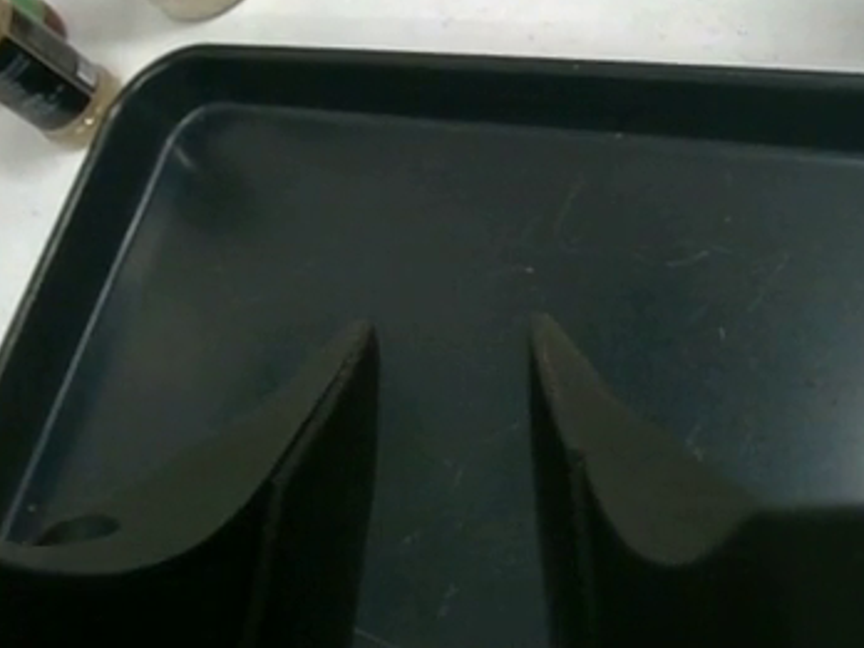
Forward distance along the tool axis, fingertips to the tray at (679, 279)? About 9.7 cm along the axis.
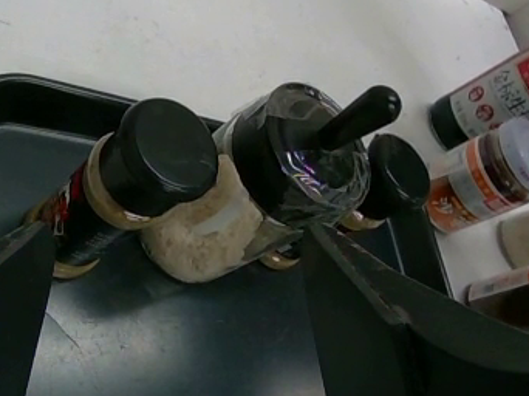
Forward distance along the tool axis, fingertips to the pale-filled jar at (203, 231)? About 7.6 cm along the axis.
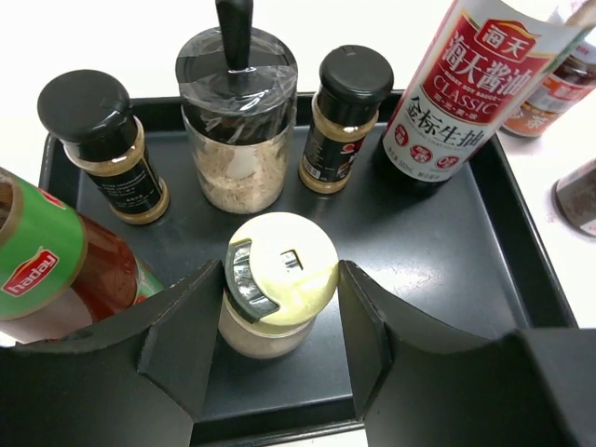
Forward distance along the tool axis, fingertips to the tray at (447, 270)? About 6.4 cm along the axis.
